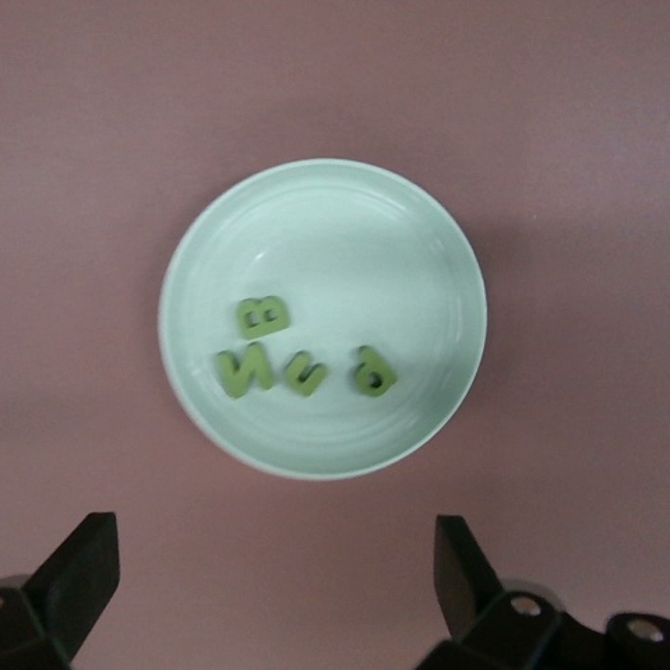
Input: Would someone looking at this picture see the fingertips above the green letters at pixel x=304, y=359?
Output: no
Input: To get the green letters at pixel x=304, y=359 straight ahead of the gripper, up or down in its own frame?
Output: up
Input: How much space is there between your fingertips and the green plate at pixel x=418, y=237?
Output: 9.1 inches
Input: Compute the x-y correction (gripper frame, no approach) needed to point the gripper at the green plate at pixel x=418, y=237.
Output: 3.1 inches to the right / 4.4 inches up
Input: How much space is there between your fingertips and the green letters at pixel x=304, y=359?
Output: 7.7 inches
